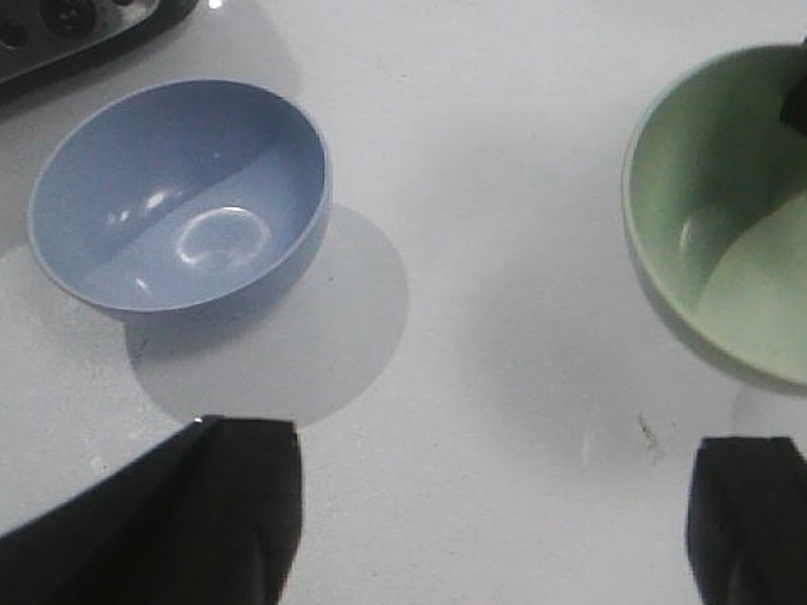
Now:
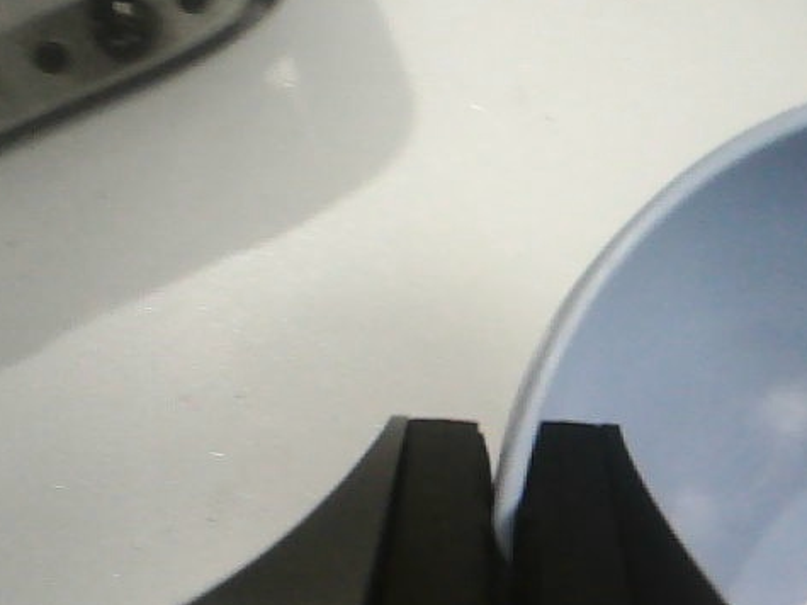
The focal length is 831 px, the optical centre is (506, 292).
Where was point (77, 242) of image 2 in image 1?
[22, 180]
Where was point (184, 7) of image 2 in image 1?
out of view
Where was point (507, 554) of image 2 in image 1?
on the gripper
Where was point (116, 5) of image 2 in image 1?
out of view
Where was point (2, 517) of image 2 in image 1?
out of view
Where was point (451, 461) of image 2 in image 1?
on the gripper
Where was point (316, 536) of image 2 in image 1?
on the gripper
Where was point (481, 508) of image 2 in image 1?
on the gripper
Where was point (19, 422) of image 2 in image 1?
out of view
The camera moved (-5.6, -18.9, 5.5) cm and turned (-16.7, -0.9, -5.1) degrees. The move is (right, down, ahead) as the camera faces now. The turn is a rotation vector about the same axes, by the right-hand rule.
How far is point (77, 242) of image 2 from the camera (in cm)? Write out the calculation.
In image 1: (22, 180)
Lens distortion: small
With the camera's turn undone = (22, 180) rotated by (16.7, 0.9, 5.1) degrees = (18, -130)
Shift in y = -130 − 242 = -372 px
Pixels from centre = -130 − 292 = -422 px
Depth = (focal length × move down − pixels from centre × move ahead) / shift = (831 × (-18.9) − (-422) × 5.5) / (-372) = (-15705.9 − (-2321)) / (-372) = -13384.9 / (-372) = 36.0 cm
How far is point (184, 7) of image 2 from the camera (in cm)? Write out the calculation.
In image 1: out of view, so can't triangulate
Depth ≈ 34.2 cm
